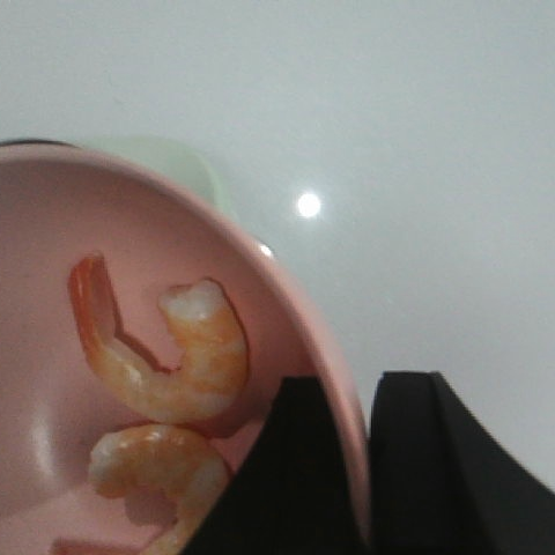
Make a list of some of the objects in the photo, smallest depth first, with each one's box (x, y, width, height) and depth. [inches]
1. shrimp: [68, 254, 181, 170], 5.9 in
2. shrimp: [88, 424, 142, 131], 5.9 in
3. light green object: [71, 136, 164, 81], 11.3 in

